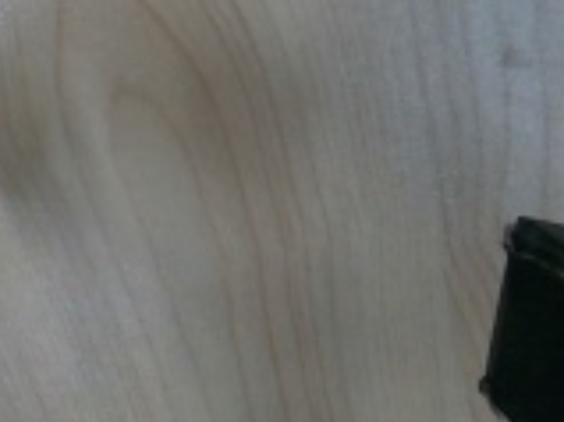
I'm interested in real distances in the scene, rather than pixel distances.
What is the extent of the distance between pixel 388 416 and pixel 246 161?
63 millimetres

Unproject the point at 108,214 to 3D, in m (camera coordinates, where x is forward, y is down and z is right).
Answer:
(0.130, 0.001, -0.030)

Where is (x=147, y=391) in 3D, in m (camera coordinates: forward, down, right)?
(0.146, 0.035, -0.026)

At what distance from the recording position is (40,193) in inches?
4.96

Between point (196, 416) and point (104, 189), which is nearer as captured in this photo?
point (104, 189)

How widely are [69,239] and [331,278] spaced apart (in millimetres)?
48

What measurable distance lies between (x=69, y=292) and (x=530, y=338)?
7.6cm

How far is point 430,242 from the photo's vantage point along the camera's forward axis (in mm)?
146

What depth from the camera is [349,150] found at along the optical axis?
0.445ft

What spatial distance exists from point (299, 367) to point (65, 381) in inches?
1.77

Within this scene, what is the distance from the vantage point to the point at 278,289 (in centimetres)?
14.3

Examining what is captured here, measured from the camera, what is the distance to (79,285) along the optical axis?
5.29 inches

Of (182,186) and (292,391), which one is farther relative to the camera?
(292,391)

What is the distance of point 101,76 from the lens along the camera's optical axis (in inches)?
4.75

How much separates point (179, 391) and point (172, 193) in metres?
0.041

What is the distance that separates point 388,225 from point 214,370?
4.2 cm

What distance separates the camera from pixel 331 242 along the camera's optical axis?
0.142 m

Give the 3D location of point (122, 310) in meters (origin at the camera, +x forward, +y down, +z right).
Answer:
(0.138, 0.018, -0.029)

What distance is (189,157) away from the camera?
12.9 centimetres

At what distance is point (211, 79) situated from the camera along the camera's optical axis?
125 millimetres
